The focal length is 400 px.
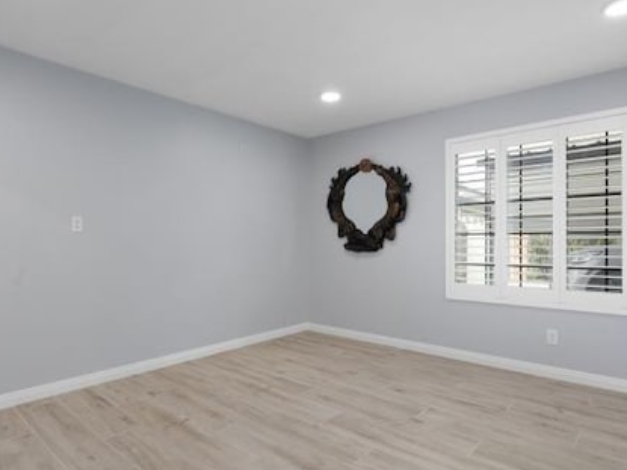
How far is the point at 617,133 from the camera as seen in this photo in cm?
341

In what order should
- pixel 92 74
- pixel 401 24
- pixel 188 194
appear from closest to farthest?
pixel 401 24 → pixel 92 74 → pixel 188 194

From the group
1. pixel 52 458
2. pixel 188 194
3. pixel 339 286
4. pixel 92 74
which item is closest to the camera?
pixel 52 458

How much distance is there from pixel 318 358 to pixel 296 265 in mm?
1512

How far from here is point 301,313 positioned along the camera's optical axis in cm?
539

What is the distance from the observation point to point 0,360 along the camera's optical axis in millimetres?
2793

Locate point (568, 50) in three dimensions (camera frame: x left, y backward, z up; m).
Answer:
(-1.87, -3.08, 1.35)

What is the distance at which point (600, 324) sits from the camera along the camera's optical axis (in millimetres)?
3426

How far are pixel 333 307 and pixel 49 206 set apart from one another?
11.1 feet

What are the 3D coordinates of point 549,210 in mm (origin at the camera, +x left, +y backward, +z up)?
(-2081, -3675, 208)

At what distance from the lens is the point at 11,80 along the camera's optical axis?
291cm

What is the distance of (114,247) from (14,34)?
1.68m

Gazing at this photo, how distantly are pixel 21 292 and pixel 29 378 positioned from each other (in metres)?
0.65

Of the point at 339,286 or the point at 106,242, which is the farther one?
the point at 339,286

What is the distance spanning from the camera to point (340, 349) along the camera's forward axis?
448 cm

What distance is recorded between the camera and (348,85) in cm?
370

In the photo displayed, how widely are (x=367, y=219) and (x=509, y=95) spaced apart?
1.92 meters

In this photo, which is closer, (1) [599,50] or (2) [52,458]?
(2) [52,458]

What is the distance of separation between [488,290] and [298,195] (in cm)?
260

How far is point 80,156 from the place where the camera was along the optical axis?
10.7ft

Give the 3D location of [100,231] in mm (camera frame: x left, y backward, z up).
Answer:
(1828, -3365, 22)

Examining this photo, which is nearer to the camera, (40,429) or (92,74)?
(40,429)

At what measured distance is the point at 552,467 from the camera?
7.14 feet
